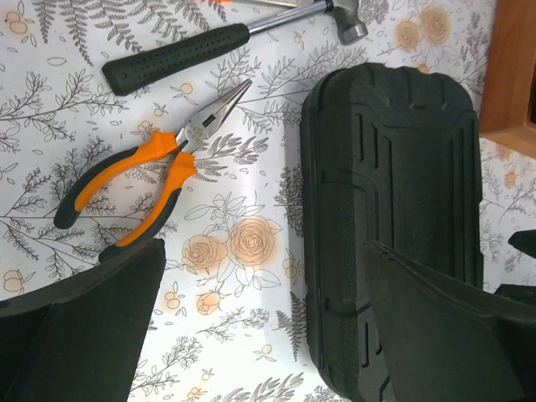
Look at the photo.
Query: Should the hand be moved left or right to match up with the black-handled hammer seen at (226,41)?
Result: left
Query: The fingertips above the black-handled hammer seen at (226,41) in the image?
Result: no
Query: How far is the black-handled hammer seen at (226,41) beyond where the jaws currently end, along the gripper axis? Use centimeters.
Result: 16.1
